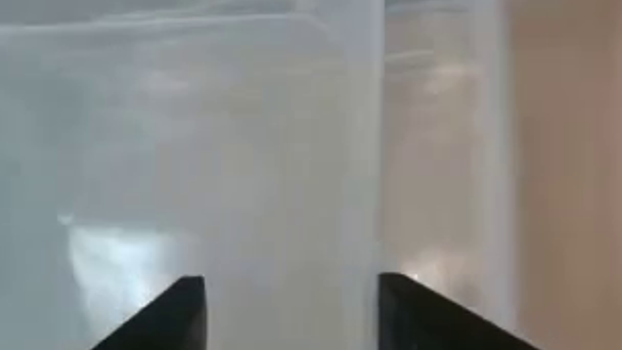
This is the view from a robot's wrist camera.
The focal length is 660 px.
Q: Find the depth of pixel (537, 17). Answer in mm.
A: 383
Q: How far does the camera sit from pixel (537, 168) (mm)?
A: 373
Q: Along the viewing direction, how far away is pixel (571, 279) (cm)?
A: 35.9
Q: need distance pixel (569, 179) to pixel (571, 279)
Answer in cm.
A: 5.2
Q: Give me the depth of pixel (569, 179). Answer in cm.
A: 36.6
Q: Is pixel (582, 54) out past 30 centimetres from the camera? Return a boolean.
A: True
